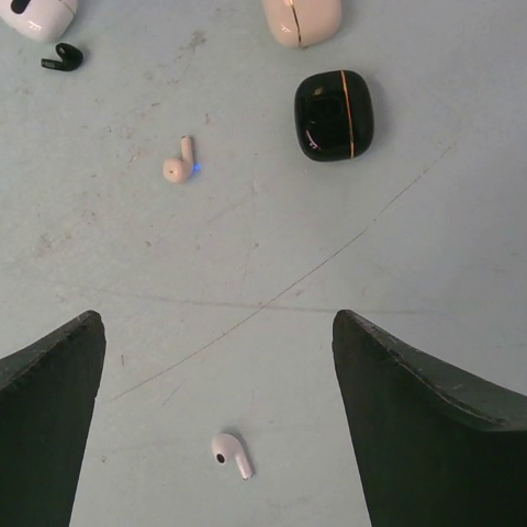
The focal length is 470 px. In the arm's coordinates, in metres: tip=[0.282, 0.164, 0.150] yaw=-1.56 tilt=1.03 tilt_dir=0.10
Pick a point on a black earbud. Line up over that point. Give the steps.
Black earbud: pixel (69, 60)
Going straight down, the gripper lands at: (255, 324)
Offset right in the image: about -0.121 m
Offset up in the image: about 0.178 m
Image right, in the arm's axes = (cos(yaw), sin(yaw)) = (cos(-1.56), sin(-1.56)) = (0.011, -1.000)
Image up, in the arm's axes = (-sin(yaw), cos(yaw)) = (1.000, 0.011)
Move = offset right * image right + offset up * image up = -0.121 * (0.011, -1.000) + 0.178 * (1.000, 0.011) = (0.177, 0.123) m
Target = tip + move = (0.282, 0.164) + (0.177, 0.123) = (0.459, 0.287) m
Length of the move = sqrt(0.177^2 + 0.123^2) = 0.216 m
Lined up before moving (within 0.02 m)? 0.216 >= 0.02, so no
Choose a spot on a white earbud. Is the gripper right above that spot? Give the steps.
White earbud: pixel (225, 444)
Going straight down, the gripper lands at: (255, 324)
Offset right in the image: about -0.020 m
Offset up in the image: about -0.071 m
Image right, in the arm's axes = (cos(yaw), sin(yaw)) = (cos(-1.56), sin(-1.56)) = (0.011, -1.000)
Image up, in the arm's axes = (-sin(yaw), cos(yaw)) = (1.000, 0.011)
Move = offset right * image right + offset up * image up = -0.020 * (0.011, -1.000) + (-0.071) * (1.000, 0.011) = (-0.071, 0.019) m
Target = tip + move = (0.282, 0.164) + (-0.071, 0.019) = (0.211, 0.183) m
Length of the move = sqrt((-0.071)^2 + 0.019^2) = 0.073 m
Lined up (within 0.02 m)? 0.073 >= 0.02, so no
